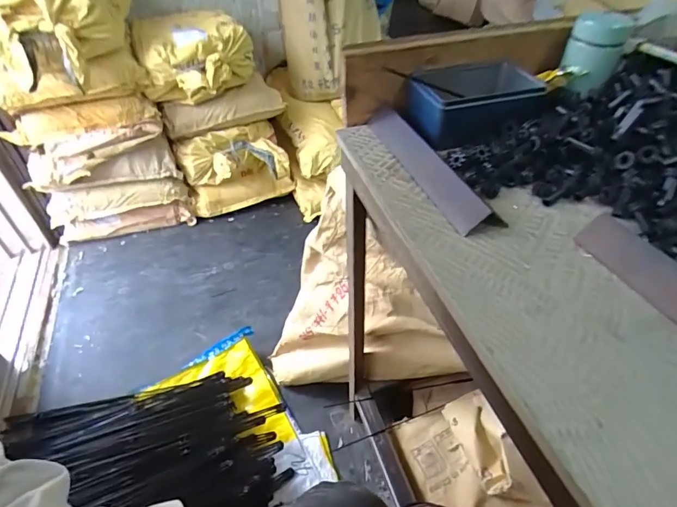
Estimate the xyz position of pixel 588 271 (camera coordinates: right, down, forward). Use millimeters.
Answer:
(219, 16, 376)

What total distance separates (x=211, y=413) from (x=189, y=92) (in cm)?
108.2

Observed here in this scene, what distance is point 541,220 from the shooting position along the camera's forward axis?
42.8cm

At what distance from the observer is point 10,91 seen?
1.376 metres

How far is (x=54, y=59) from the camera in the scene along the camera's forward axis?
1.317m

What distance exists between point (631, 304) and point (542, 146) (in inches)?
8.02

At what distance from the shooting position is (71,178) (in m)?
1.506

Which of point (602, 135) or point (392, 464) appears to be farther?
point (392, 464)

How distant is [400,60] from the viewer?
0.537m

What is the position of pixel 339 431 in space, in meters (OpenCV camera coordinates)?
(0.004, 0.463, 1.118)

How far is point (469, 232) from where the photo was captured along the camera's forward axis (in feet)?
1.343

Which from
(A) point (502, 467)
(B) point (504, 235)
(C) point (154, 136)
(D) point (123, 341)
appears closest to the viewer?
(B) point (504, 235)

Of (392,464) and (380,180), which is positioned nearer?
(380,180)

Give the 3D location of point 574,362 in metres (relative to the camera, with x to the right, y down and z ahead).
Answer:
(0.168, 0.077, 0.306)

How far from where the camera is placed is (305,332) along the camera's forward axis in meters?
1.057

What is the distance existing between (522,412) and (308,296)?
2.510 ft

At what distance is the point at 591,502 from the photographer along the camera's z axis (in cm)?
24.3

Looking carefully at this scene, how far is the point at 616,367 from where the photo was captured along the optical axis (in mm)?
304

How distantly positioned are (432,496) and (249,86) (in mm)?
1481

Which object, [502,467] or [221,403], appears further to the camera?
[221,403]

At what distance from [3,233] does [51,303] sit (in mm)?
380

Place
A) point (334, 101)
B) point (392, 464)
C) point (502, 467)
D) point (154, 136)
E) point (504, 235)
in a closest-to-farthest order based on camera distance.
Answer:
point (504, 235)
point (502, 467)
point (392, 464)
point (154, 136)
point (334, 101)

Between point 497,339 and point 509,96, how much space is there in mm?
320
